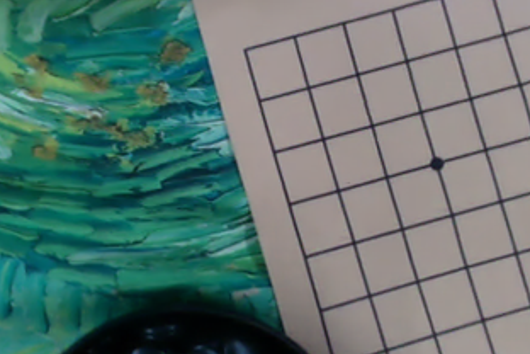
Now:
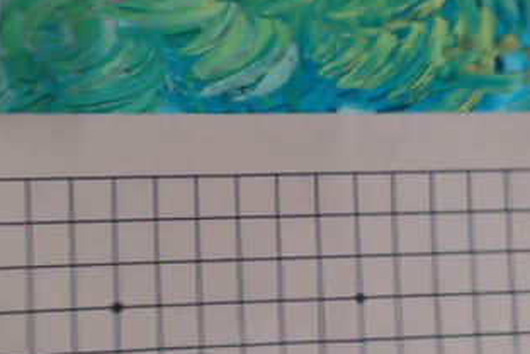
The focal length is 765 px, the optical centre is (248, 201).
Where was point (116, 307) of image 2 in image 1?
[436, 163]
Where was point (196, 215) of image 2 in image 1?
[502, 30]
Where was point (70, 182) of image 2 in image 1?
[344, 28]
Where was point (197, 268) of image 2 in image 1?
[521, 93]
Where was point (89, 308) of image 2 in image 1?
[405, 172]
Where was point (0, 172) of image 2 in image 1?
[261, 36]
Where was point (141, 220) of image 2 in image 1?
[439, 52]
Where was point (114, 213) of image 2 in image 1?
[405, 52]
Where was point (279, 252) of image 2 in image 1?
out of view
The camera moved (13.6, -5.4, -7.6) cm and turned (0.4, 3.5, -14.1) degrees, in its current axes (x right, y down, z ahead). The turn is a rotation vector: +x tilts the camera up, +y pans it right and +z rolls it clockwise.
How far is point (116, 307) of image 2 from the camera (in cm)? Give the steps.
In image 1: (436, 163)
Lens distortion: small
With the camera's turn undone = (436, 163) rotated by (-0.4, -3.5, 14.1) degrees = (390, 209)
Parallax in x = 390 - 116 = 274 px
Pixels from centre = 390 - 248 = 142 px
Depth = (focal length * move right - pixels from centre * move ahead) / parallax = (765 * 13.6 - 142 * (-7.6)) / 274 = (10404 - (-1079.2)) / 274 = 11483.2 / 274 = 41.9 cm
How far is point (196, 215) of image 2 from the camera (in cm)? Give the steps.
In image 1: (502, 30)
Lens distortion: small
With the camera's turn undone = (502, 30) rotated by (-0.4, -3.5, 14.1) degrees = (484, 99)
Parallax in x = 484 - 196 = 288 px
Pixels from centre = 484 - 248 = 236 px
Depth = (focal length * move right - pixels from centre * move ahead) / parallax = (765 * 13.6 - 236 * (-7.6)) / 288 = (10404 - (-1793.6)) / 288 = 12197.6 / 288 = 42.4 cm
